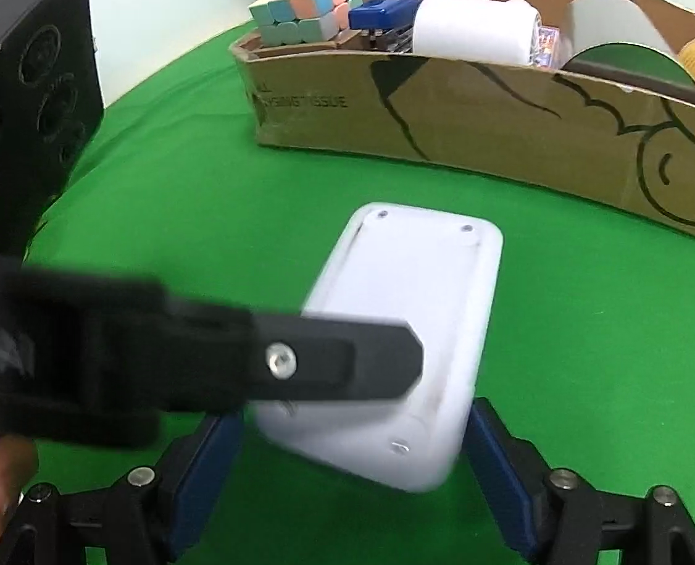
1. How far would I have to move to get from pixel column 652, row 217 to pixel column 307, row 509 in a straight line?
(A) 19.4 centimeters
(B) 42.4 centimeters
(C) 28.7 centimeters
A
2. is pixel column 617, row 215 further away than 7 centimeters from cam
(A) Yes
(B) No
A
3. Along the viewing direction, how far away is pixel column 307, row 509?
(A) 11.3 centimeters
(B) 6.1 centimeters
A
4. camera distance: pixel column 331, row 349 less than pixel column 652, row 217?
(A) Yes
(B) No
A
5. Could you estimate how far pixel column 492, row 74 is from the camera?
(A) 8.0 centimeters
(B) 13.2 centimeters
B
6. Distance from camera to pixel column 157, row 94 minus distance to pixel column 561, row 210: what is it?
(A) 76.1 centimeters
(B) 34.7 centimeters
(C) 167.0 centimeters
(D) 15.8 centimeters
B
